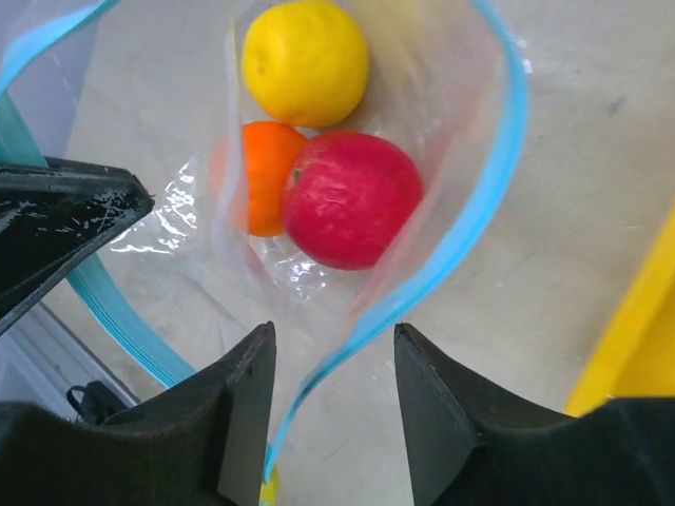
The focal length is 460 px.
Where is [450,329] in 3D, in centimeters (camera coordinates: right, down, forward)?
(7.0, 4.8, 28.3)

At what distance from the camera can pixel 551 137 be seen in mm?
254

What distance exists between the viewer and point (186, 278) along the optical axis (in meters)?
0.403

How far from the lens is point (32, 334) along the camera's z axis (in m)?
0.528

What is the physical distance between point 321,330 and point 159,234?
0.190 m

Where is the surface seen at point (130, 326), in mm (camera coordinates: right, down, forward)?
(-77, 27, 170)

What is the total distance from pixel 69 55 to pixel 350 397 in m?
0.450

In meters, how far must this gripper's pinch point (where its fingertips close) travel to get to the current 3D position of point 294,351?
0.201

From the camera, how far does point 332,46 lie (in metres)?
0.262

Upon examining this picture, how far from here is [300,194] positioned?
25.7cm

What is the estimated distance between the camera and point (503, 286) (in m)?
0.267

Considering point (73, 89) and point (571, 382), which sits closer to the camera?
point (571, 382)

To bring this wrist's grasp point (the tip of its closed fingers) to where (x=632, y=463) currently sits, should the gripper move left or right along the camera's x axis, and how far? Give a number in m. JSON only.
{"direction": "right", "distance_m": 0.025}

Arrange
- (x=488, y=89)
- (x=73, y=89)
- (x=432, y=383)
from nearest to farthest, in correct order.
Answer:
(x=432, y=383), (x=488, y=89), (x=73, y=89)

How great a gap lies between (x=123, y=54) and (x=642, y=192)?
1.485ft

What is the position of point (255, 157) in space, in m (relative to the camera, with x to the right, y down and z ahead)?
(-0.051, -0.060, 0.288)

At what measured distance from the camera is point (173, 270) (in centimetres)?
41.0

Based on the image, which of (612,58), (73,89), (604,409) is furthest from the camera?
(73,89)

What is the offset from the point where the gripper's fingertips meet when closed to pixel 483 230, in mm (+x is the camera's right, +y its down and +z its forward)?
(87, -42, 121)

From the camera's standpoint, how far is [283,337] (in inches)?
13.71

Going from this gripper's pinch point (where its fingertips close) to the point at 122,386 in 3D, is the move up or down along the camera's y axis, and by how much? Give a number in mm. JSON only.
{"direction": "down", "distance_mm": 103}

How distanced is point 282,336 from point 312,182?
14.3 centimetres

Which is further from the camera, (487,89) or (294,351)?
(294,351)

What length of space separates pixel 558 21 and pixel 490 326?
0.576ft

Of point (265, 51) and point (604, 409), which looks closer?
point (604, 409)

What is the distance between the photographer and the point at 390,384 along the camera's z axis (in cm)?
30.4

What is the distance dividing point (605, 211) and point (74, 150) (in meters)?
0.500
